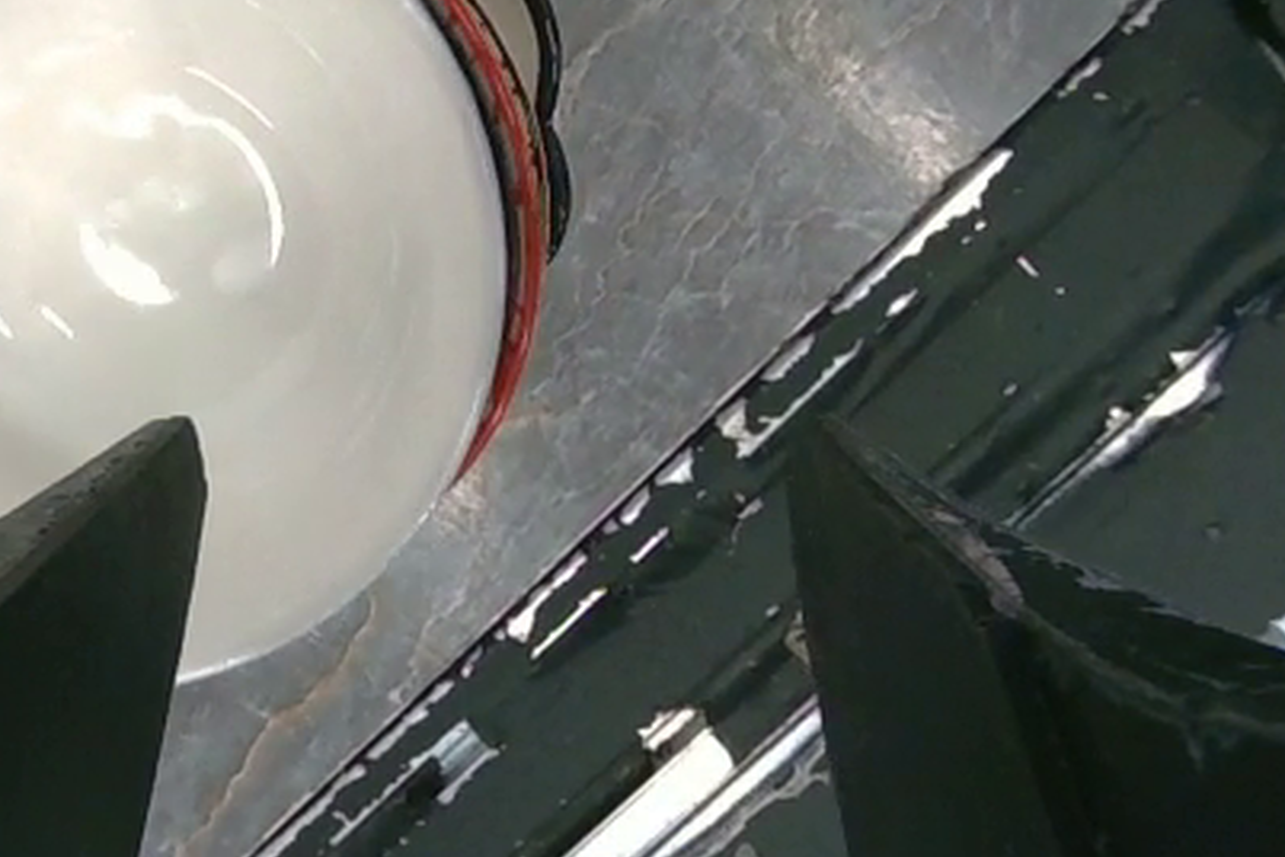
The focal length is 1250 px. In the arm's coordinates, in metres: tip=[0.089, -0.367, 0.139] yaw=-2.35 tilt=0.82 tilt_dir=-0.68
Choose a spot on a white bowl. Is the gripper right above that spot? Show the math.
White bowl: pixel (36, 135)
Where the gripper would land: (506, 420)
Gap right in the picture: about -0.070 m
Gap up in the picture: about 0.040 m
Picture right, in the arm's axes = (cos(yaw), sin(yaw)) = (cos(-2.35), sin(-2.35)) = (-0.703, -0.711)
Picture up, in the arm's axes = (-sin(yaw), cos(yaw)) = (0.711, -0.703)
Move = gap right * picture right + gap up * picture up = -0.070 * (-0.703, -0.711) + 0.040 * (0.711, -0.703) = (0.078, 0.022) m
New position = tip + move = (0.089, -0.367) + (0.078, 0.022) = (0.167, -0.345) m
Length of the move = sqrt(0.078^2 + 0.022^2) = 0.081 m
Lined up (within 0.02 m)? 0.081 >= 0.02, so no
